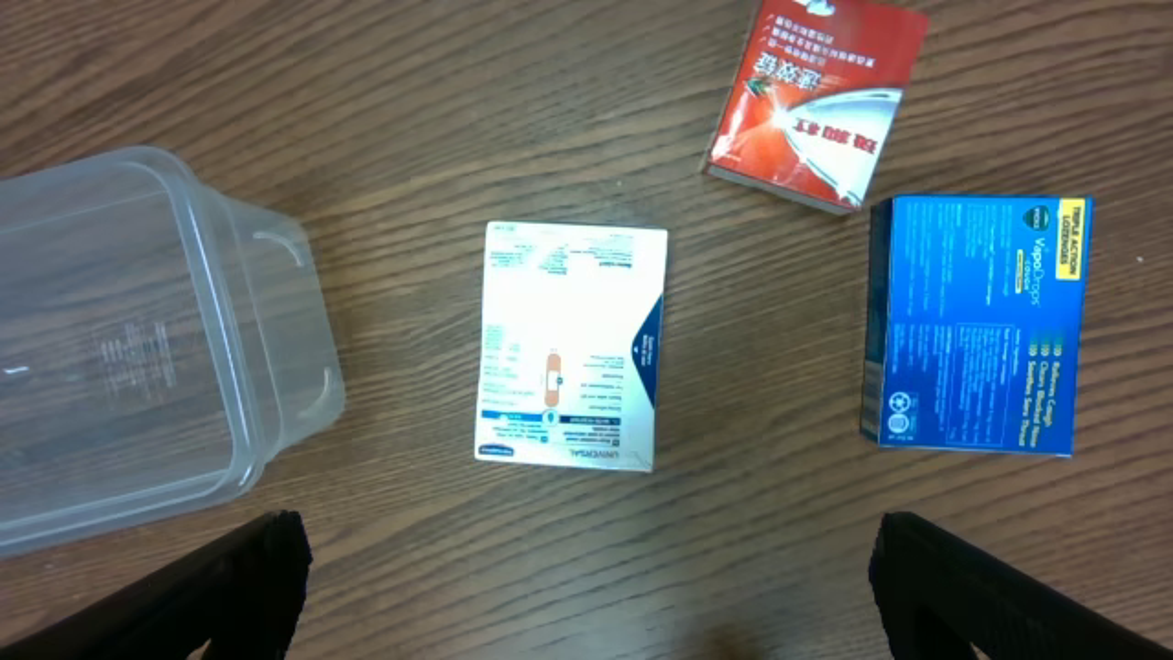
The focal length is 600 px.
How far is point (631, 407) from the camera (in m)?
0.265
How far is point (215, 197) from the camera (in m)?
0.225
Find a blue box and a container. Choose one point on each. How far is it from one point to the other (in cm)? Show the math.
Blue box: at (979, 257), depth ~ 25.6 cm
Container: at (173, 376), depth ~ 32.0 cm
Difference across the image ~ 39.8 cm
Depth difference = 32.0 - 25.6 = 6.4 cm
Total distance = sqrt(difference across the image**2 + depth difference**2) = sqrt(39.8**2 + 6.4**2) = 40.3 cm
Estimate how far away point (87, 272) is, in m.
0.321
